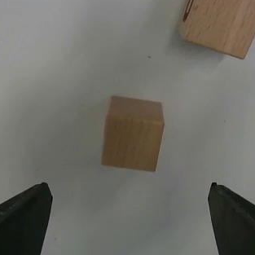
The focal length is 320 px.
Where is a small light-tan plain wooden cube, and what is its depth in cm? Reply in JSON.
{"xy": [133, 133], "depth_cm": 16.0}
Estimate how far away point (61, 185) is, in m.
0.211
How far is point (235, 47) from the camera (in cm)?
13.9
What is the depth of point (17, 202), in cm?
11.8
